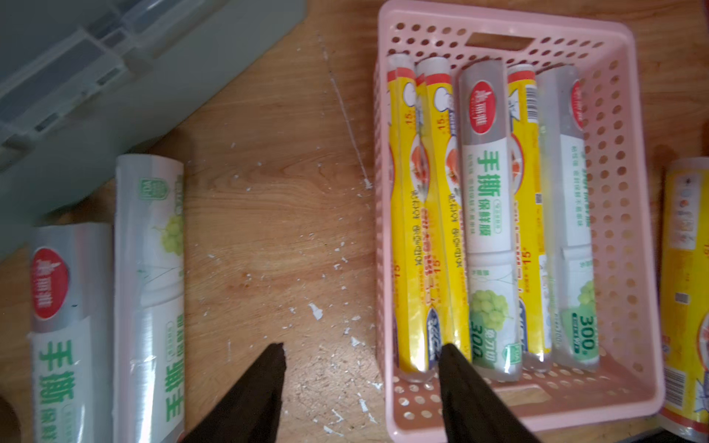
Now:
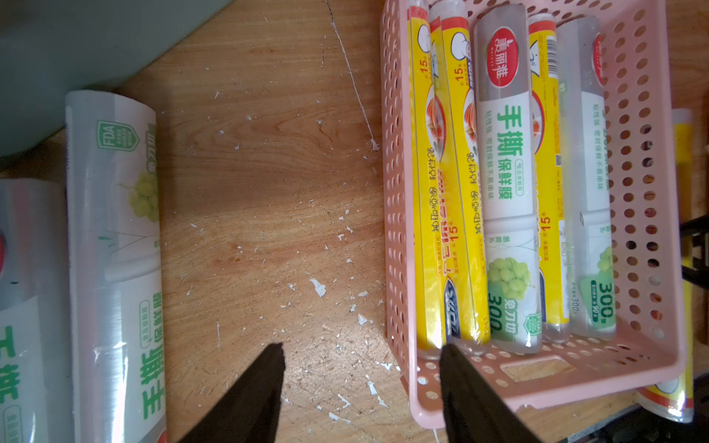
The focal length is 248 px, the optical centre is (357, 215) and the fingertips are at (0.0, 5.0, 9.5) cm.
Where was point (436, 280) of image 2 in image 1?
[419, 309]
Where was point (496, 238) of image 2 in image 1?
[477, 271]
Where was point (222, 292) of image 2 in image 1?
[233, 313]
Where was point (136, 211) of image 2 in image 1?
[166, 248]
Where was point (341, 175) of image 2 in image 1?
[337, 211]
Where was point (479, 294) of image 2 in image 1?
[460, 323]
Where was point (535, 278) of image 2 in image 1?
[514, 310]
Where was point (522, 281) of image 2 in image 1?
[500, 313]
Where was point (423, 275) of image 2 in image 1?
[407, 304]
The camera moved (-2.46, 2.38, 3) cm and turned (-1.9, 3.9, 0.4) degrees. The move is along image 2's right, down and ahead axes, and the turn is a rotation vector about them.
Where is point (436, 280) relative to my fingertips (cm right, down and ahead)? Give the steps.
Match in image 1: (419, 309)
Lens distortion: small
Without the rotation = (419, 309) rotated by (1.9, -3.9, -0.4) degrees = (401, 298)
Shift in x = 401 − 436 = -35 px
Pixels from centre = 401 − 357 = 44 px
Depth = (focal length × move right − pixels from centre × move ahead) / shift = (248 × (-2.46) − 44 × 3) / (-35) = (-610.08 − 132) / (-35) = -742.08 / (-35) = 21.2 cm
Right of the camera ≈ 6.8 cm
Down from the camera ≈ 5.2 cm
From the fingertips = (right, down, depth) − fingertips = (6.8, 5.2, 21.2) − (0.0, 5.0, 9.5) = (6.8, 0.2, 11.7) cm
Would closing now pinch that exact spot? no
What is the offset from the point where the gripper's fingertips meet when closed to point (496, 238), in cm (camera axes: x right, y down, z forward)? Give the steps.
Match in image 1: (477, 271)
Lens distortion: small
Without the rotation = (477, 271) rotated by (1.9, -3.9, -0.4) degrees = (456, 260)
Shift in x = 456 − 496 = -40 px
Pixels from centre = 456 − 357 = 99 px
Depth = (focal length × move right − pixels from centre × move ahead) / shift = (248 × (-2.46) − 99 × 3) / (-40) = (-610.08 − 297) / (-40) = -907.08 / (-40) = 22.7 cm
Right of the camera = (x − centre x) × depth / focal length = (496 − 357) × 22.7 / 248 = 12.7 cm
Down from the camera = (y − centre y) × depth / focal length = (238 − 215) × 22.7 / 248 = 2.1 cm
From the fingertips = (right, down, depth) − fingertips = (12.7, 2.1, 22.7) − (0.0, 5.0, 9.5) = (12.7, -2.9, 13.2) cm
Would closing now pinch that exact spot? no
